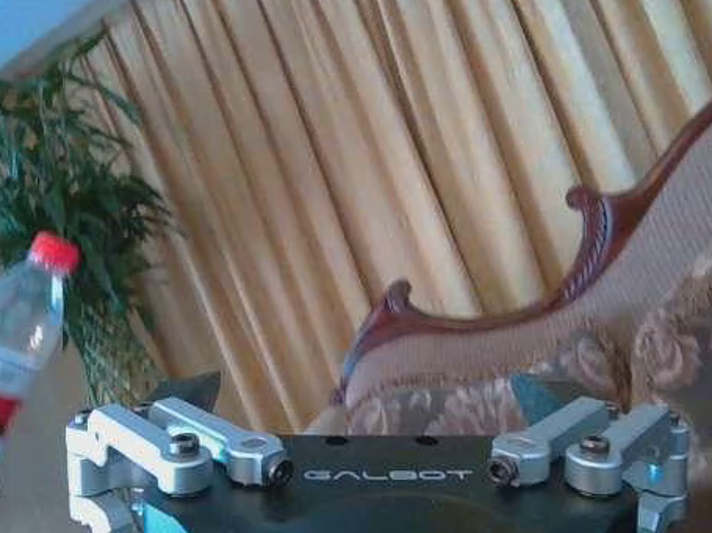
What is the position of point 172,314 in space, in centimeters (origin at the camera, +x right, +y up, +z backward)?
(-83.3, -21.9, -277.4)

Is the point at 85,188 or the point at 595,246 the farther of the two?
the point at 85,188

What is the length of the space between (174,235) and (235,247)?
30.2 cm

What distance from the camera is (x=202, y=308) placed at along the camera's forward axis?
270.8cm

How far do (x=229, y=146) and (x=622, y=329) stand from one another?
1.681 metres

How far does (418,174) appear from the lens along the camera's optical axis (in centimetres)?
224.7

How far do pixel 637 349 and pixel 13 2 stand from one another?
225.8 centimetres

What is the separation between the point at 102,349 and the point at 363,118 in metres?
1.248

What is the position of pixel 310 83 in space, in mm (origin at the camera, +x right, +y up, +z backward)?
(-176, 713, -2349)

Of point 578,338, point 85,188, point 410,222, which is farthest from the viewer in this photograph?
point 410,222

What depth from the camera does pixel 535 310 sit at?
1.682 meters

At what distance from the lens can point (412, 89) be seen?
7.292 feet

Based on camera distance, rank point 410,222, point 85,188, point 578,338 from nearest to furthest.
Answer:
1. point 578,338
2. point 85,188
3. point 410,222

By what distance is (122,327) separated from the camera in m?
2.109

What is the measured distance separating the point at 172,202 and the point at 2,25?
926mm

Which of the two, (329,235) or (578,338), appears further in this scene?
(329,235)

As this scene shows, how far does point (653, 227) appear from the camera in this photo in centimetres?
153.2

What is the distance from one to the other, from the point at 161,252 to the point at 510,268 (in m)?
1.509

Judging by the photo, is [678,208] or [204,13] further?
[204,13]

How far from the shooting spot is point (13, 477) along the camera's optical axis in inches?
98.01

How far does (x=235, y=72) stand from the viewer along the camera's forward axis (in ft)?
8.005

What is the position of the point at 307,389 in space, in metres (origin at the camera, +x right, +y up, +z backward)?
(-0.206, -0.522, -2.616)

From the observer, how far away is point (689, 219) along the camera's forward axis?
1.469m
